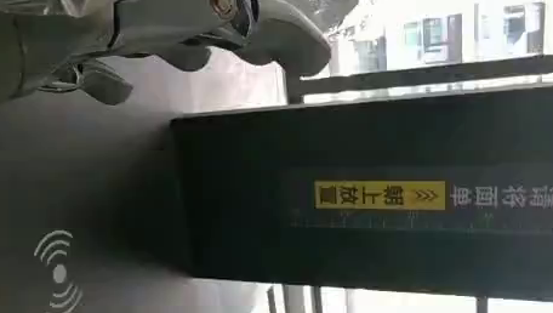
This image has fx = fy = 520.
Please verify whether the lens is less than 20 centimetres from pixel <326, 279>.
No.
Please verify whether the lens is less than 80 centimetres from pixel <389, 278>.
Yes.
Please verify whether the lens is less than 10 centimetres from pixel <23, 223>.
No.
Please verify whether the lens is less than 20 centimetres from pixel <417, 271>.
No.
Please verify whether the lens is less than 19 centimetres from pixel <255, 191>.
No.
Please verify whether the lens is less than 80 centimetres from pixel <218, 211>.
Yes.
